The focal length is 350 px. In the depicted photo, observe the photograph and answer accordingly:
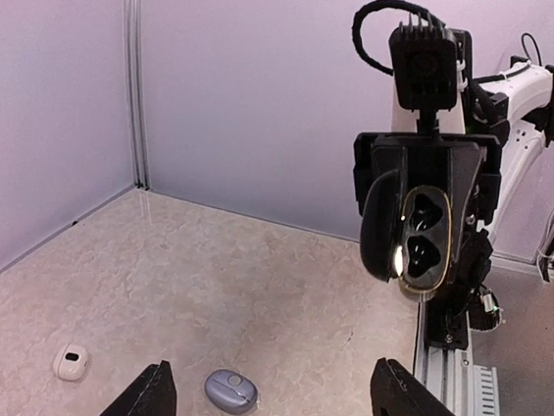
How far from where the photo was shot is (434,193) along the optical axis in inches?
5.99

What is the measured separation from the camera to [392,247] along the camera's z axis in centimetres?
13.5

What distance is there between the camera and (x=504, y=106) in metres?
0.292

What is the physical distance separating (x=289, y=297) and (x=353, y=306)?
0.102 m

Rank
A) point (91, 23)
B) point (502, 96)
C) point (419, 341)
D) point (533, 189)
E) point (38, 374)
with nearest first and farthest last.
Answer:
point (502, 96) < point (38, 374) < point (419, 341) < point (533, 189) < point (91, 23)

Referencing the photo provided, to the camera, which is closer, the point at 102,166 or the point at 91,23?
the point at 91,23

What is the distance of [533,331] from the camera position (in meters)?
0.450

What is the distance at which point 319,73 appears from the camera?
2.115 feet

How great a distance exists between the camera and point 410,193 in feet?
0.511

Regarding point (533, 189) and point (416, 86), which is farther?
point (533, 189)

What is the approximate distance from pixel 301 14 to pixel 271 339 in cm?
58.1

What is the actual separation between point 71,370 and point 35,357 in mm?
80

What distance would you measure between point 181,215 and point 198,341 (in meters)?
0.359

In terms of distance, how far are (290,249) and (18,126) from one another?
1.915ft

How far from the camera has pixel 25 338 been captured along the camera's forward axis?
0.390 metres

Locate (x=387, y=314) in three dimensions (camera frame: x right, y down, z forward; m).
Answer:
(0.173, 0.165, 0.504)

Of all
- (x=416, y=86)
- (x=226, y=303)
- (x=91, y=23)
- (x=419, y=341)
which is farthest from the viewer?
(x=91, y=23)

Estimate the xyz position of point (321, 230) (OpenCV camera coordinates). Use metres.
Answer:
(0.101, 0.050, 0.789)

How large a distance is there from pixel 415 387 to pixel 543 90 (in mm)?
437

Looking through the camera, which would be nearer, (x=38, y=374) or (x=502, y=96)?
(x=502, y=96)

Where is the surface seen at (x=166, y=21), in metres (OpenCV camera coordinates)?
(-0.256, -0.437, 0.700)

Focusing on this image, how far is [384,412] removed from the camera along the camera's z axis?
0.082 metres

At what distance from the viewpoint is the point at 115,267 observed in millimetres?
562
